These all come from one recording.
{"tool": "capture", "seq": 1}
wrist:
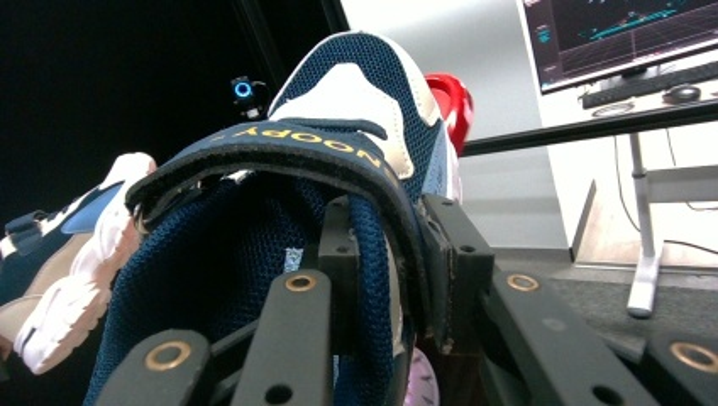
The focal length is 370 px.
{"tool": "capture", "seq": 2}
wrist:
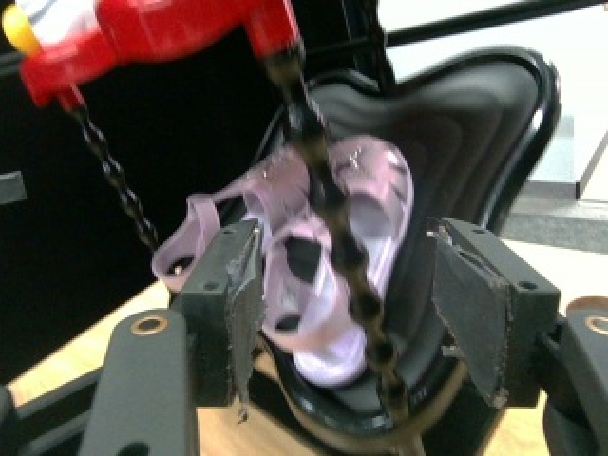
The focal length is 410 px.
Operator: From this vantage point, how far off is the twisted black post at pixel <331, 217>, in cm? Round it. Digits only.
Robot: 16
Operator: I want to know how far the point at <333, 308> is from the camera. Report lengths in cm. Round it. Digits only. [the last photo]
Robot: 21
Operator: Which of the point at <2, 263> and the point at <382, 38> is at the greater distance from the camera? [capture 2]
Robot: point at <2, 263>
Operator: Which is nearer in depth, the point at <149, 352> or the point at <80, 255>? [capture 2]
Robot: point at <149, 352>
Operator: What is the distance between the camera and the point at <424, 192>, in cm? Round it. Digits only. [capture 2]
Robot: 29
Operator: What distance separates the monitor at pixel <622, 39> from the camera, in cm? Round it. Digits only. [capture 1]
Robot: 125
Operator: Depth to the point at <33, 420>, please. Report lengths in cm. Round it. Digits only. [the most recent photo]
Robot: 6
